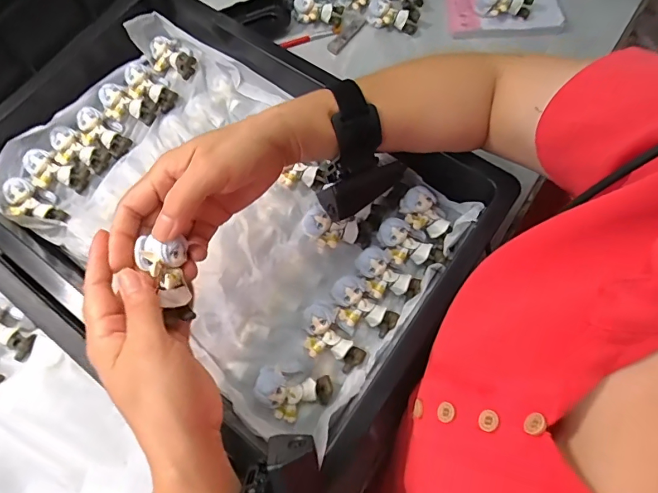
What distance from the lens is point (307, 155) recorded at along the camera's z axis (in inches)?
13.15

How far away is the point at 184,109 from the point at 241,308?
0.786ft

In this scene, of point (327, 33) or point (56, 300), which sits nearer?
point (56, 300)

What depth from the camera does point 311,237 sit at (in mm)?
426

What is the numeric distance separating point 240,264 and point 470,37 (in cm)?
38.7

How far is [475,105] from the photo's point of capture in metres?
0.341

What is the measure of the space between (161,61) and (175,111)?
2.47 inches

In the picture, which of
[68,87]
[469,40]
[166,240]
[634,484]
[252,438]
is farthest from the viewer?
[469,40]

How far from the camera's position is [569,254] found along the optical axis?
23.4cm

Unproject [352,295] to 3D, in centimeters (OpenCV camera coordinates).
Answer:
(1.9, 4.3, 38.9)

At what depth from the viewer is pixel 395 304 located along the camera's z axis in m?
0.414

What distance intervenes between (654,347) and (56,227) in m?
0.477

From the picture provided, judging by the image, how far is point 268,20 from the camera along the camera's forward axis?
21.66 inches

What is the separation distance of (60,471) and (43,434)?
31 millimetres

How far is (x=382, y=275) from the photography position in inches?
15.82

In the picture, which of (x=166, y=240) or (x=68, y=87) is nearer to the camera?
(x=166, y=240)

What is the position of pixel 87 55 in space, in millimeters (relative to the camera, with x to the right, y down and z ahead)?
(-270, -214, 469)

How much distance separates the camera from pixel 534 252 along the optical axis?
0.250 meters

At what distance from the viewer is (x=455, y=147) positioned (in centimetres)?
36.8

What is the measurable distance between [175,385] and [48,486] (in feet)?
0.665

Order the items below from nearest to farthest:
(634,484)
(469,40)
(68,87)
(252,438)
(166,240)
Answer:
(634,484)
(166,240)
(252,438)
(68,87)
(469,40)

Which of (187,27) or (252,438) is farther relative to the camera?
(187,27)

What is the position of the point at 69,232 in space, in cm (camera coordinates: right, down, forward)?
(-26.2, -1.4, 42.8)
